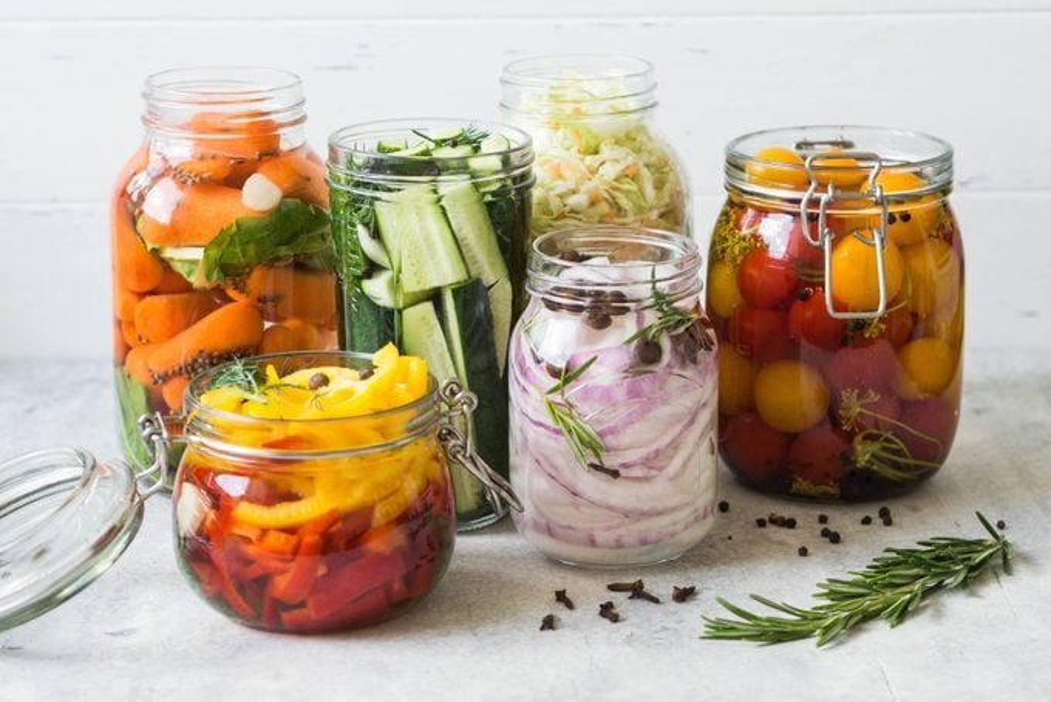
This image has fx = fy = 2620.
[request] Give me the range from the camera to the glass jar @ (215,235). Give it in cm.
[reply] Depth: 105.7 centimetres.
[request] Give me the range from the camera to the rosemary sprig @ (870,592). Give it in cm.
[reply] Depth: 100.2 centimetres.
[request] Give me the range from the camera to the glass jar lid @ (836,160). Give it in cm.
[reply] Depth: 107.3 centimetres.
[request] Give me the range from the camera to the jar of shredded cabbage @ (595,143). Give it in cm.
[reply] Depth: 108.3 centimetres.
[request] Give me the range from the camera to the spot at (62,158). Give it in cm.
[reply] Depth: 130.1 centimetres.
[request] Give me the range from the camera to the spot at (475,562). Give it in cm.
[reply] Depth: 104.7 centimetres.
